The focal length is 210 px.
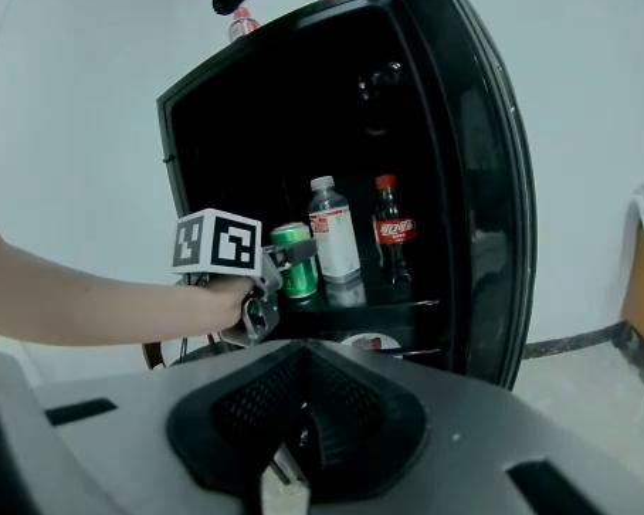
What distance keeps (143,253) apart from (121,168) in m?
0.352

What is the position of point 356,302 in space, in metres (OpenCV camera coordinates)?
(0.047, 0.061, 0.286)

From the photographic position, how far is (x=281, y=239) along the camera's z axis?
1.068ft

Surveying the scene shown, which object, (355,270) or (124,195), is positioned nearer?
(355,270)

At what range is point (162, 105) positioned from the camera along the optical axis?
0.226 metres

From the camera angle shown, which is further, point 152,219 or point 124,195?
point 152,219

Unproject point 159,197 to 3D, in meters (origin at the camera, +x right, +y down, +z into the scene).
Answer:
(-0.686, -0.241, 0.745)

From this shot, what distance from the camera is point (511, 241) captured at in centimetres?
13.4

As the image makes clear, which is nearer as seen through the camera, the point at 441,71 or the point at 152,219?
the point at 441,71

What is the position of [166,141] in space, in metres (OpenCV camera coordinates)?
(-0.227, -0.167, 0.242)

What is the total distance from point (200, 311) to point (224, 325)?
38 millimetres

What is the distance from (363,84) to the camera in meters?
0.206

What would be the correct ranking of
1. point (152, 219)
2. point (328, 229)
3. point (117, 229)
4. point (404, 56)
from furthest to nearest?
1. point (152, 219)
2. point (117, 229)
3. point (328, 229)
4. point (404, 56)

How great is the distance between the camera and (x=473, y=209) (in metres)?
0.147

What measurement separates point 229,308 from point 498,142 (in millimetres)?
292

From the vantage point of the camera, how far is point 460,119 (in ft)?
0.421

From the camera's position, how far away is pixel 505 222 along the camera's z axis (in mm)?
133

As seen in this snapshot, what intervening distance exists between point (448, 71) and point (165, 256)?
39.56 inches

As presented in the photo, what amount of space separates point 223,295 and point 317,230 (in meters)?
0.178

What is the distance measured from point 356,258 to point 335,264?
0.136ft

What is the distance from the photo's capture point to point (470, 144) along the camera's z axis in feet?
0.428

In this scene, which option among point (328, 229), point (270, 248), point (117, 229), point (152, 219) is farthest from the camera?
point (152, 219)

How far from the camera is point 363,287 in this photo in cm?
31.8
